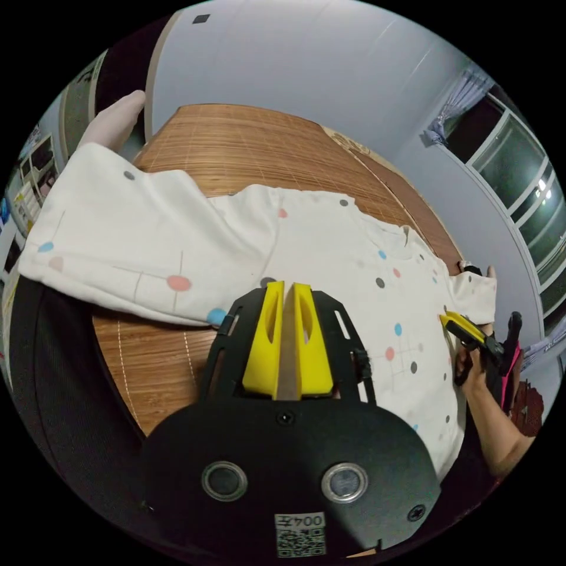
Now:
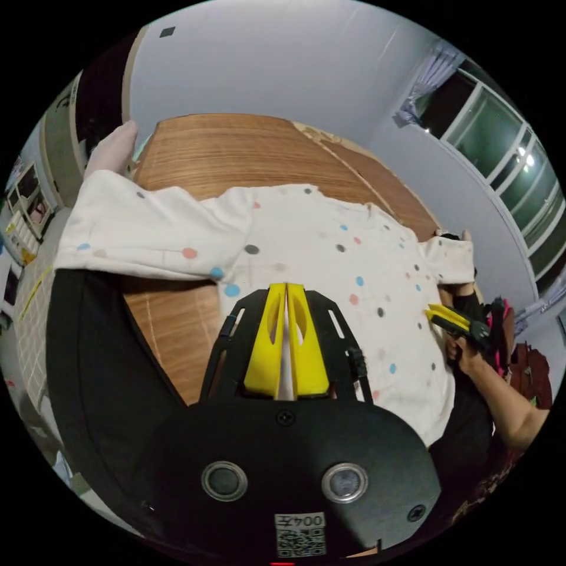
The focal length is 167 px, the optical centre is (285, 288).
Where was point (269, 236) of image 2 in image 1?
[297, 260]
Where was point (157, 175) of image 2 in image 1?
[162, 160]
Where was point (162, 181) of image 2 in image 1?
[167, 166]
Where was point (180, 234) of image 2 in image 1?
[169, 246]
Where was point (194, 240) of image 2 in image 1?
[189, 258]
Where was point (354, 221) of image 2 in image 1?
[392, 248]
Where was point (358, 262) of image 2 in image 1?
[396, 301]
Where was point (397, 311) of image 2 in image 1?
[427, 361]
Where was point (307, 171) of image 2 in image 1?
[339, 179]
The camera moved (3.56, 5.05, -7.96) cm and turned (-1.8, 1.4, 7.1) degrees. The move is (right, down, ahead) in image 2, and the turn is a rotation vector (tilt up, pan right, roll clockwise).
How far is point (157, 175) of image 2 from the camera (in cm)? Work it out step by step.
In image 1: (162, 160)
Lens distortion: too large to triangulate
Depth ≈ 28.8 cm
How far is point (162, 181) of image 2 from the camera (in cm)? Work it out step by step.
In image 1: (167, 166)
Lens distortion: too large to triangulate
Depth ≈ 28.4 cm
